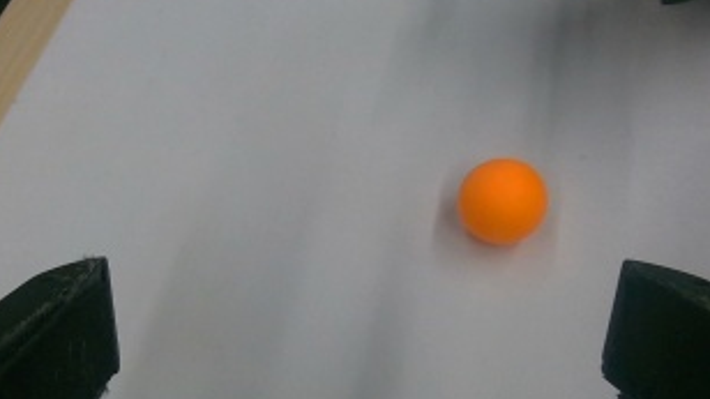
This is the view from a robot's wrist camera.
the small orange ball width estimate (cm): 3.8
